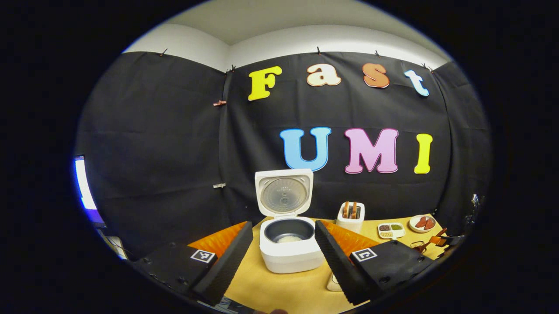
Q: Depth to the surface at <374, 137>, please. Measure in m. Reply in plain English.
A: I'd estimate 0.700 m.
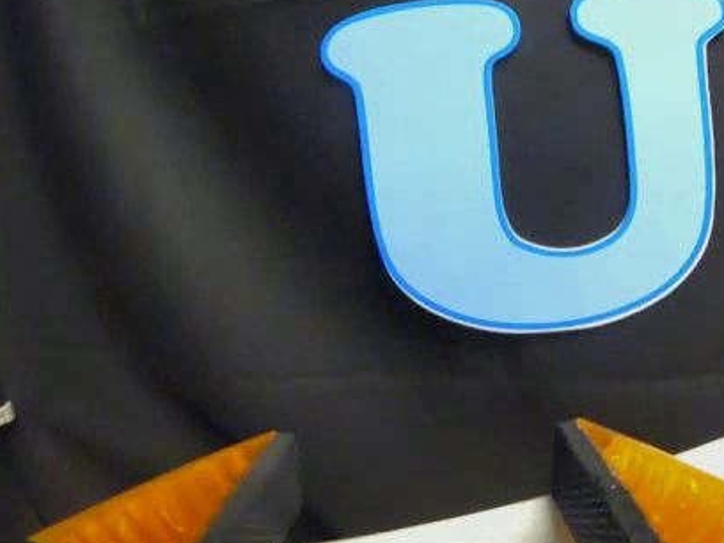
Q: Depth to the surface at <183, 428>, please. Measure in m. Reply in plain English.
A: I'd estimate 0.568 m.
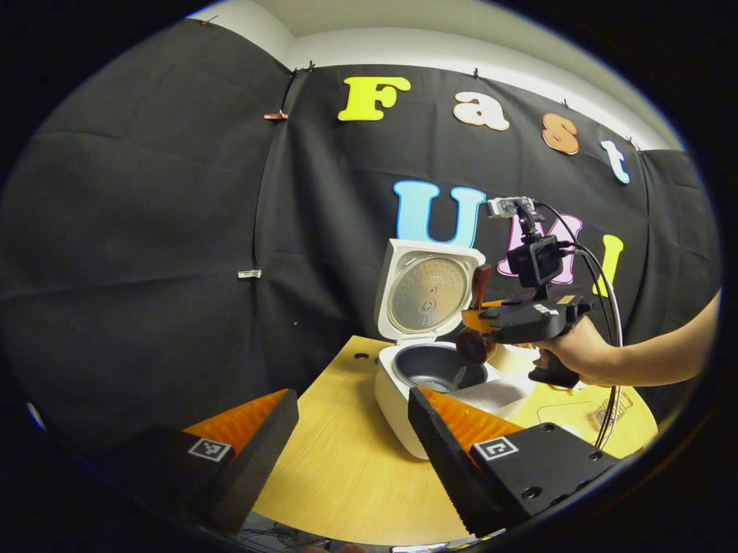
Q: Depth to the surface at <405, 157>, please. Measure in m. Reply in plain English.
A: I'd estimate 0.785 m.
